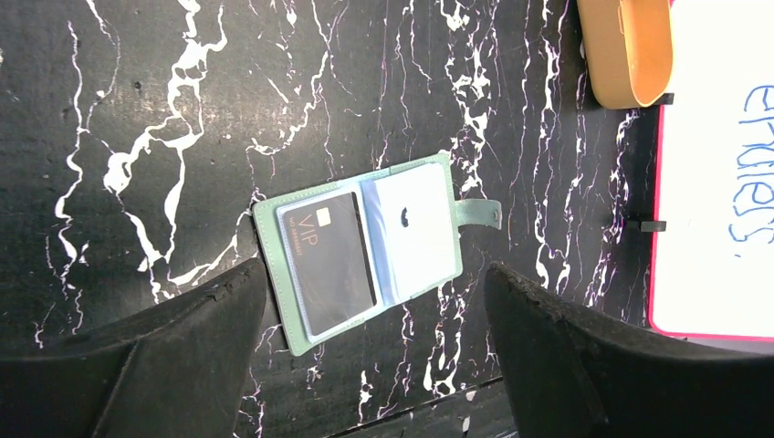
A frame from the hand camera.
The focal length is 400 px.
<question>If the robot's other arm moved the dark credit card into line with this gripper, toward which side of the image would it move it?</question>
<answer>right</answer>
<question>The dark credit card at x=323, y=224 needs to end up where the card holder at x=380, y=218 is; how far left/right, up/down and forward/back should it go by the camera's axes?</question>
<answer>3.6 centimetres to the right, 0.4 centimetres up, 2.0 centimetres forward</answer>
